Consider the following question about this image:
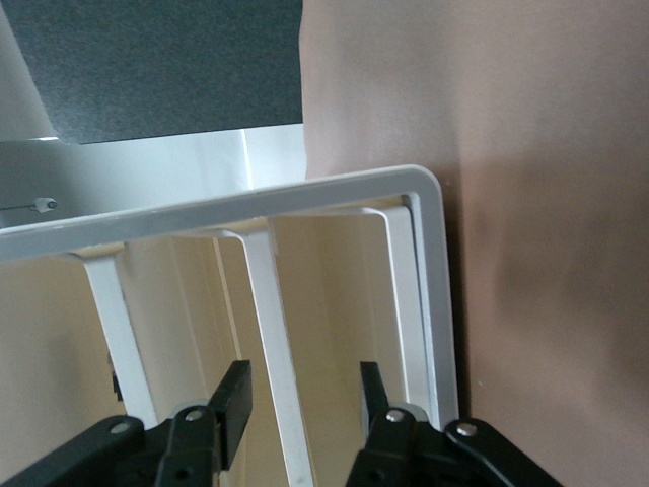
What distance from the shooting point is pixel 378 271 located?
0.220 meters

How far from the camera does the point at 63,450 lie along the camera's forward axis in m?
0.098

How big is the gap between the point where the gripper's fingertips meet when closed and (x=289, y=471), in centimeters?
6.1

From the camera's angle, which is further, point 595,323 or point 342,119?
point 342,119

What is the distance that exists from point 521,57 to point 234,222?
123 mm

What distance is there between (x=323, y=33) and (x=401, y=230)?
29.8 centimetres

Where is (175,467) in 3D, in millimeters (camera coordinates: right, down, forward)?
(-34, 49, 87)

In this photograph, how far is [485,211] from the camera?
16.5 cm

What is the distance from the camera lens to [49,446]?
21.3 cm

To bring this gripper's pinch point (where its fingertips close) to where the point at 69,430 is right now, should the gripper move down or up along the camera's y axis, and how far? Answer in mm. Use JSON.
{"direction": "down", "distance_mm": 45}

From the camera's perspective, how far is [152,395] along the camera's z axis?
18.0 cm

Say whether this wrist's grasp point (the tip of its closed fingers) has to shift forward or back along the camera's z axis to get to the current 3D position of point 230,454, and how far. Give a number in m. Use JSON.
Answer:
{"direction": "back", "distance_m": 0.035}

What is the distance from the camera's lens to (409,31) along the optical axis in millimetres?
210

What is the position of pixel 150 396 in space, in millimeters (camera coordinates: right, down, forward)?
(-81, 68, 178)

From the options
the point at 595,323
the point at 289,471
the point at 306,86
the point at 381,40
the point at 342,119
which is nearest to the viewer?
the point at 595,323

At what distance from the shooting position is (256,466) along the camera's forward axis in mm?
240

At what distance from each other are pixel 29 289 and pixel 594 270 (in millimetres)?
253

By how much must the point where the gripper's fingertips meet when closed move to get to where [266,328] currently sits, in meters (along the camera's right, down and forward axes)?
(-0.018, -0.025, 0.018)

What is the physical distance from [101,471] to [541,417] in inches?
5.76

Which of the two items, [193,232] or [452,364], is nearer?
[193,232]

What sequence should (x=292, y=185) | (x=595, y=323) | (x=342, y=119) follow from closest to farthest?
1. (x=595, y=323)
2. (x=292, y=185)
3. (x=342, y=119)

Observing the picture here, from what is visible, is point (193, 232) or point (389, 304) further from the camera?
point (389, 304)

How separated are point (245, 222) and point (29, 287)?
13.0 cm

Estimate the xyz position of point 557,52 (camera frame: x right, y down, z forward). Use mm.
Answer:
(68, -58, 115)

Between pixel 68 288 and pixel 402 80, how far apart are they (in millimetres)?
234

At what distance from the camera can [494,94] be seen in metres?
0.147

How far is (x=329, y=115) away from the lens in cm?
42.1
